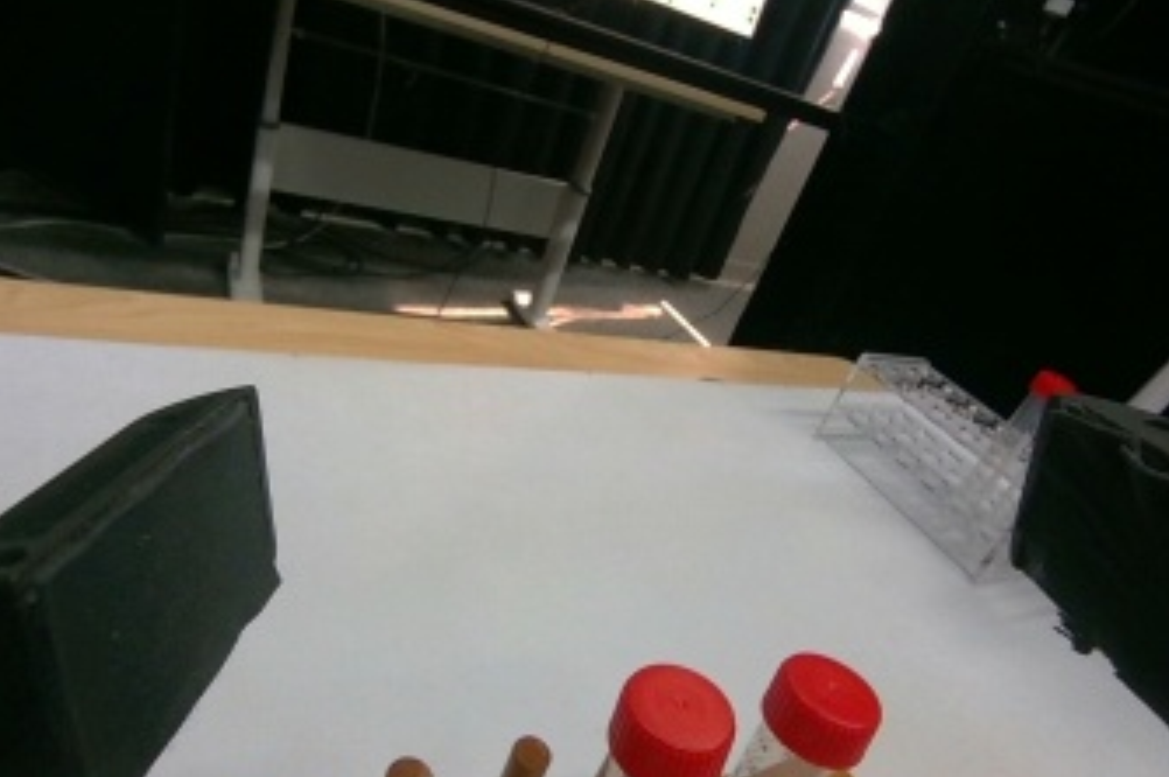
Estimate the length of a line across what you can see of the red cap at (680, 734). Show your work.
Actual size ≈ 1.9 cm
Opposite edges: (617, 711), (726, 751)
Apparent size = √((726 - 617)² + (751 - 711)²) = 116 px
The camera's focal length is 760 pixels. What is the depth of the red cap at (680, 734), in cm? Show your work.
Distance from the camera = focal length × actual size / apparent size = 760 × 1.9 / 116 = 12.4 cm
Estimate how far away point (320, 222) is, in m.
2.18
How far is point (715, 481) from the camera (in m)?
0.47
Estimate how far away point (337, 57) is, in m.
1.81
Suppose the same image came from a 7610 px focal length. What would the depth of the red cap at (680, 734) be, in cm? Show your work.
Distance from the camera = focal length × actual size / apparent size = 7610 × 1.9 / 116 = 124.6 cm
